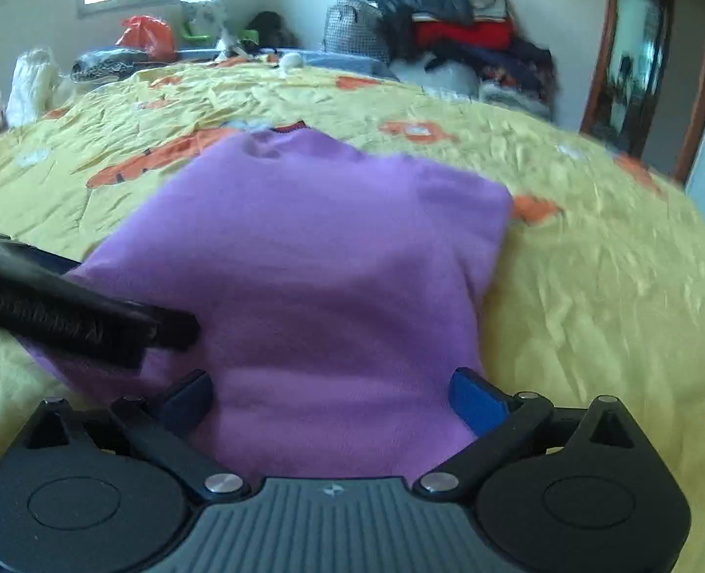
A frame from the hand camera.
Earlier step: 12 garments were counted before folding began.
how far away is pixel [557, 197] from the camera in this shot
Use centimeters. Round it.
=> 34 centimetres or so.
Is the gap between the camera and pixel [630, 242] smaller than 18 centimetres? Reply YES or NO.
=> NO.
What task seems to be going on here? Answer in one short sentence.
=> A piece of clothing or cloth is being folded on a bed.
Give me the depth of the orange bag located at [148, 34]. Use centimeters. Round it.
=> Its depth is about 121 centimetres.
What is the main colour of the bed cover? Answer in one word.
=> Yellow
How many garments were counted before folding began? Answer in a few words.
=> 12 garments
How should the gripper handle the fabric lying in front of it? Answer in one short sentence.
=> Pinch it gently by an edge and move it slowly so it doesn't bunch up.
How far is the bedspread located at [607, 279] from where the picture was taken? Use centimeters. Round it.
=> The bedspread located at [607, 279] sits about 23 centimetres away.
